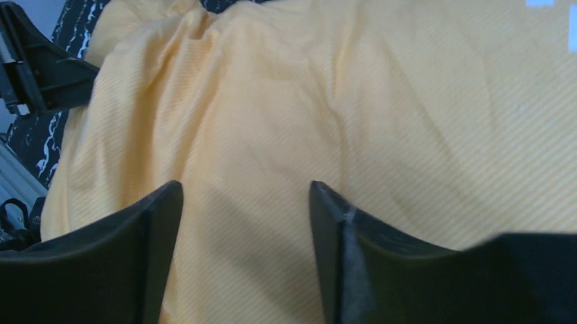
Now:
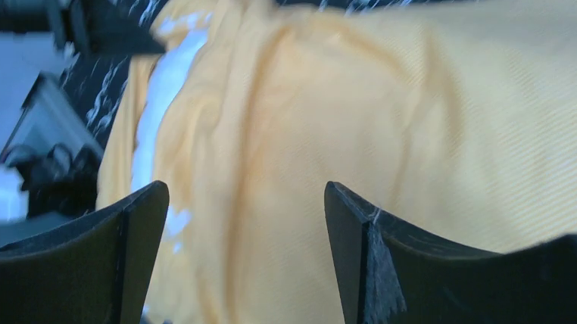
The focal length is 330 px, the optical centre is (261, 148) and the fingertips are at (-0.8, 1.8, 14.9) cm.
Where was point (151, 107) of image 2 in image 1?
[83, 136]
